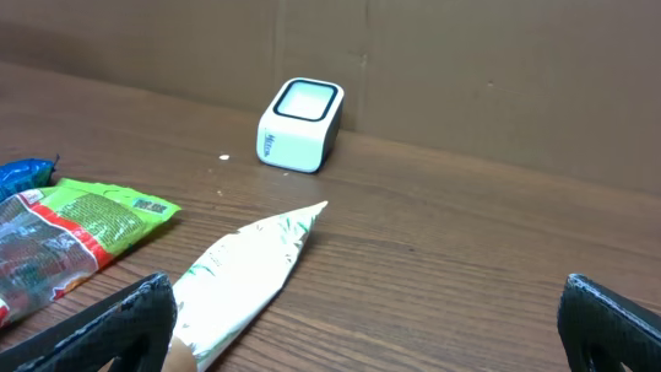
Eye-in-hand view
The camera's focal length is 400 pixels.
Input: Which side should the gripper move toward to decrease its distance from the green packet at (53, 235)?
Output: left
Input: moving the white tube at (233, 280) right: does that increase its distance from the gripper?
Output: No
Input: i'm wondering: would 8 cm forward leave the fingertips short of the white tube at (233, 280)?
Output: Yes
